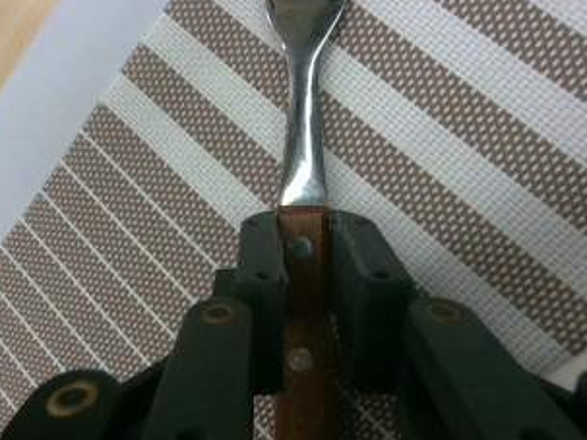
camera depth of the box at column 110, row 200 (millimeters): not in frame
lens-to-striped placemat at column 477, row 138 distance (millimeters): 107
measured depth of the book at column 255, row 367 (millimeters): not visible
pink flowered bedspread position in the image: not visible
